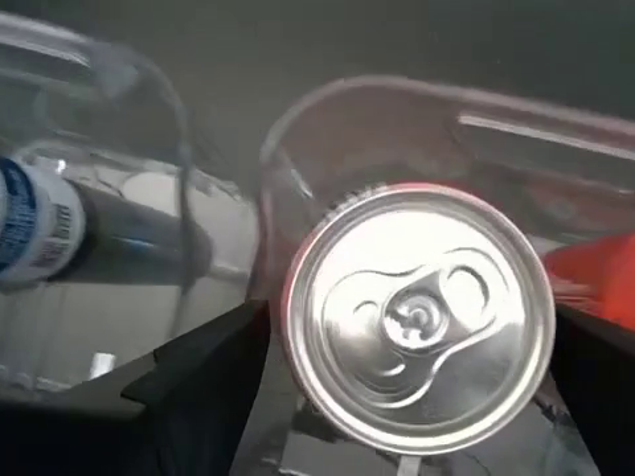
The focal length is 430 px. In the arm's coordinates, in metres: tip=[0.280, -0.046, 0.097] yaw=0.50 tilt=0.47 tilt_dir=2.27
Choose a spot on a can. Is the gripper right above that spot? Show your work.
Can: pixel (420, 323)
Where the gripper would land: (407, 312)
Offset right in the image ~ 0.003 m
Offset up in the image ~ 0.001 m
Image right, in the arm's axes = (cos(yaw), sin(yaw)) = (cos(0.50), sin(0.50)) = (0.878, 0.479)
Image up, in the arm's axes = (-sin(yaw), cos(yaw)) = (-0.479, 0.878)
Move = offset right * image right + offset up * image up = 0.003 * (0.878, 0.479) + 0.001 * (-0.479, 0.878) = (0.002, 0.002) m
Target = tip + move = (0.280, -0.046) + (0.002, 0.002) = (0.282, -0.044) m
Length of the move = sqrt(0.002**2 + 0.002**2) = 0.003 m
Lined up (within 0.02 m)? 0.003 < 0.02, so yes
